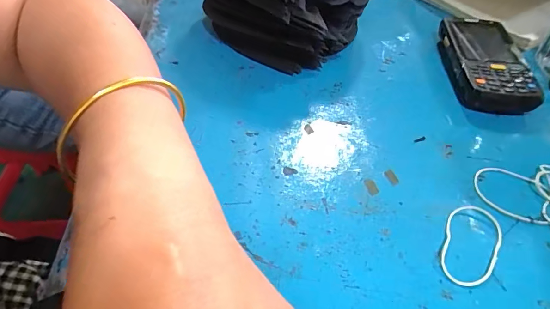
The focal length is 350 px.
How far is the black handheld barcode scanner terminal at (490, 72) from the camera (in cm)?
38.0
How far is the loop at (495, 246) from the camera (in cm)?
24.2
